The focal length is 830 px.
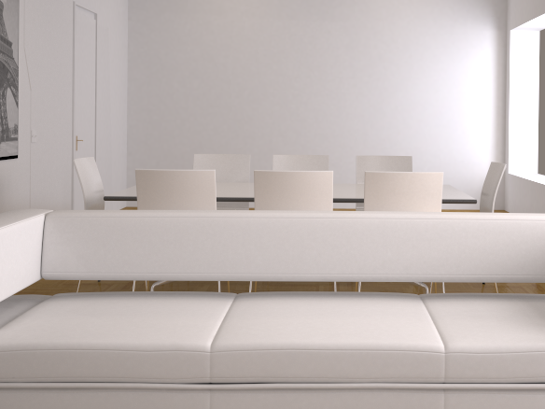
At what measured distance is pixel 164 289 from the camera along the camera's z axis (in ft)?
20.1

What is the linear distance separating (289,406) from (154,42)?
30.2 feet

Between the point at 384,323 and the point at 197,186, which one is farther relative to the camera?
the point at 197,186

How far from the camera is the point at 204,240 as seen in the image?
131 inches

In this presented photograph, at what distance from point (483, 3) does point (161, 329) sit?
926cm

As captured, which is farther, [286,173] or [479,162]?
[479,162]

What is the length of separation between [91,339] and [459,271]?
1407mm

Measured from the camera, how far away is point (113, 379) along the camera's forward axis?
108 inches

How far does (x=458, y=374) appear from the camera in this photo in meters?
2.67

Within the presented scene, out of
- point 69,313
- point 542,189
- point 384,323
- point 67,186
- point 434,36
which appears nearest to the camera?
point 384,323

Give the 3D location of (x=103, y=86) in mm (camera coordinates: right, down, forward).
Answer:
(-2051, -1442, 10220)

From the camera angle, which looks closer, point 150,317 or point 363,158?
point 150,317

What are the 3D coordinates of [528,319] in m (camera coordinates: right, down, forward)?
(0.92, 0.41, 2.94)

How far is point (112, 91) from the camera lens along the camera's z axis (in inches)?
420

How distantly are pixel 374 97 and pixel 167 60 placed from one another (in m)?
2.87

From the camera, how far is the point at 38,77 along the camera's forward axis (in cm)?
753

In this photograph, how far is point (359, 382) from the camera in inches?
106

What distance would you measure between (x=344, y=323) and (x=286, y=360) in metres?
0.31

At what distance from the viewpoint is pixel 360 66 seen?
11.2m

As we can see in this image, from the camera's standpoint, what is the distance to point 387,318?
297 centimetres

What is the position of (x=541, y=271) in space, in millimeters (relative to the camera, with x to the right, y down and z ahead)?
(1065, 267, 3230)

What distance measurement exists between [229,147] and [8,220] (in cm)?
831

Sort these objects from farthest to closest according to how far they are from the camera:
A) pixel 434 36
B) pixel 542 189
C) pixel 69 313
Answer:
pixel 434 36 > pixel 542 189 > pixel 69 313
